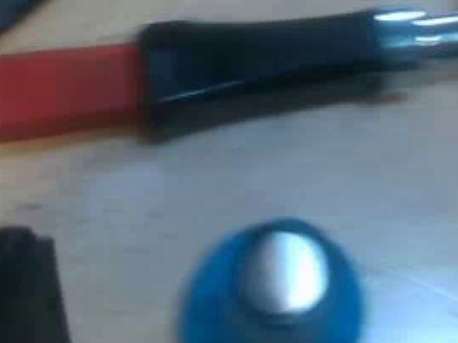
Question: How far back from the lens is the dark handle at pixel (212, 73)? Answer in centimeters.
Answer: 28.6 cm

